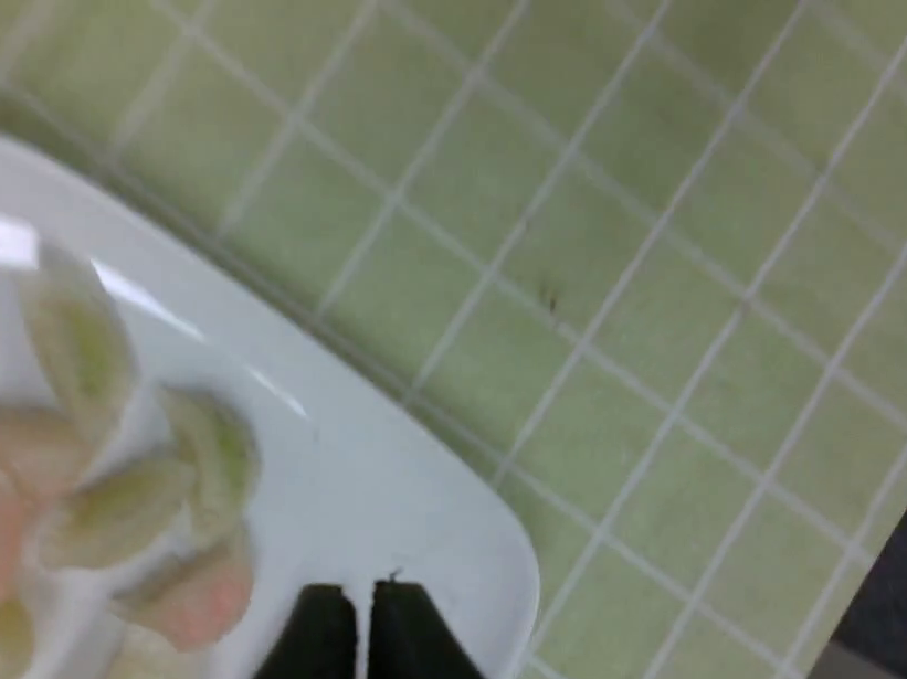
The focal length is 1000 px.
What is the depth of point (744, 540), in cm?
36.4
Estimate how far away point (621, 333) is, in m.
0.362
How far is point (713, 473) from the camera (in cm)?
36.4
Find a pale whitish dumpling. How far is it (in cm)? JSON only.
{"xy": [109, 520], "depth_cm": 30.6}
